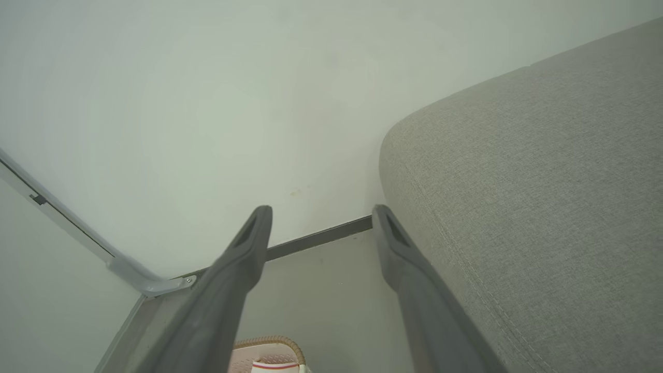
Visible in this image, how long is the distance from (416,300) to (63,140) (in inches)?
34.28

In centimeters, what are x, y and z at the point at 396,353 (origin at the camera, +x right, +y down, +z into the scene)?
(12.7, 29.1, 49.6)

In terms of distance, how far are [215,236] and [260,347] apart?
41.3 centimetres

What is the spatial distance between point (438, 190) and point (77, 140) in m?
0.812

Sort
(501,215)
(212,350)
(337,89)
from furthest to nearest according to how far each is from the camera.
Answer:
(337,89)
(501,215)
(212,350)

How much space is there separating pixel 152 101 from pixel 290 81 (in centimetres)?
30.7

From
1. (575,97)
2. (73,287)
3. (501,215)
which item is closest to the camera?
(501,215)

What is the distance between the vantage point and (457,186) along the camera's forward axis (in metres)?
0.294

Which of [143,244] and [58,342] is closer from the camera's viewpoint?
[58,342]

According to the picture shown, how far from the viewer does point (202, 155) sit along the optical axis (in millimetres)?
616

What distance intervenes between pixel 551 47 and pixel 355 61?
1.292 ft

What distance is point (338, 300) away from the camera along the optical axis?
0.635 metres

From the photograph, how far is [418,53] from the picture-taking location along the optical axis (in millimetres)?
492

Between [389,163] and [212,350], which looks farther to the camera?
[389,163]

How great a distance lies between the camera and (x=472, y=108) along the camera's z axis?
385 millimetres

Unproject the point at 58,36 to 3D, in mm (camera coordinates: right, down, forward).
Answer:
(-538, -335, 452)

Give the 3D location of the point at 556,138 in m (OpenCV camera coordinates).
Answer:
(0.242, -0.074, 0.264)

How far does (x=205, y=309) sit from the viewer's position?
67mm

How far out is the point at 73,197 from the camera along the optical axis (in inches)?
26.71

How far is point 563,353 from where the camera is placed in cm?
16.2

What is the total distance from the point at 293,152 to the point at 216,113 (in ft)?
0.625

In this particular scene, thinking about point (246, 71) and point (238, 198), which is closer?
point (246, 71)

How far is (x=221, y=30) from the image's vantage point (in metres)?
0.463
